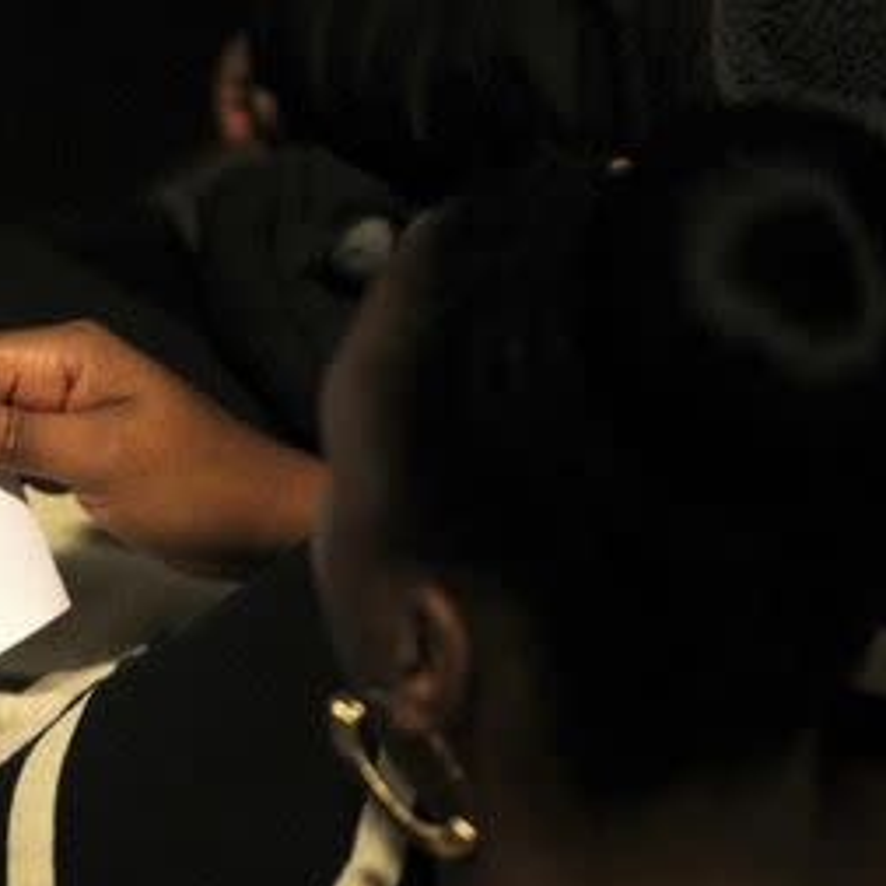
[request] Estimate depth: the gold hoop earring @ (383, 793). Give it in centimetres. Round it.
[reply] About 76 centimetres
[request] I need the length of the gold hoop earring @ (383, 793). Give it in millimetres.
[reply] About 51 millimetres
